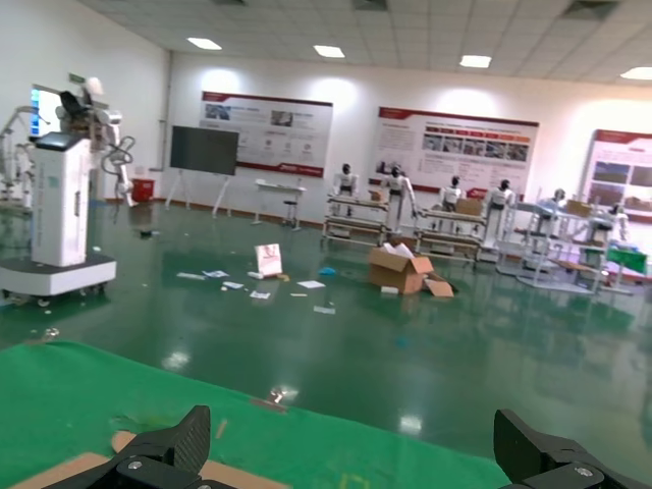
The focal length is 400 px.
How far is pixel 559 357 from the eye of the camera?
11.135ft

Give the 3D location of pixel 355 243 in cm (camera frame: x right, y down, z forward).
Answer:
(48.7, -5.7, 727.3)

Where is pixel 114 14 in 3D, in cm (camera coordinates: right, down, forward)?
(-376.3, -409.6, 695.1)

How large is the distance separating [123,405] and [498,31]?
6.663 meters

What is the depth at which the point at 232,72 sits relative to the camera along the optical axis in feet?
26.847

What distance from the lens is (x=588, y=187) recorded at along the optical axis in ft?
22.757

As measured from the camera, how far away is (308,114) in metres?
7.984

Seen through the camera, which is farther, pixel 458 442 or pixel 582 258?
pixel 582 258

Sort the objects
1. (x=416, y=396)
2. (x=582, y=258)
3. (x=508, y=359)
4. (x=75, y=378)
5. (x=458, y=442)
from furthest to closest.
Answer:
1. (x=582, y=258)
2. (x=508, y=359)
3. (x=416, y=396)
4. (x=458, y=442)
5. (x=75, y=378)

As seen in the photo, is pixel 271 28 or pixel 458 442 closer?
pixel 458 442

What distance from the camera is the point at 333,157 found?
801.9 cm

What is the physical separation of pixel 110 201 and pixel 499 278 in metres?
7.114

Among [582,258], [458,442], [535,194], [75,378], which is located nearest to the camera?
[75,378]

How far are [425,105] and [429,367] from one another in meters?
6.076

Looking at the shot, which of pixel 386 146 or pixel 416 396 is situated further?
pixel 386 146

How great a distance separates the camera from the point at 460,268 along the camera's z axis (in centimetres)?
646.2

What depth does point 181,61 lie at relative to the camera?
834.6 centimetres

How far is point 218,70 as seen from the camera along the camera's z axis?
26.997ft

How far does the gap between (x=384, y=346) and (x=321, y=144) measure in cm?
574.4

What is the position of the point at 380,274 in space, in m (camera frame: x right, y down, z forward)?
(0.585, 0.307, 4.475)

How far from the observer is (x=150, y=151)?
8.452 m

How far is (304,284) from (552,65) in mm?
5724

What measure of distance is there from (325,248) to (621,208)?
16.172 feet
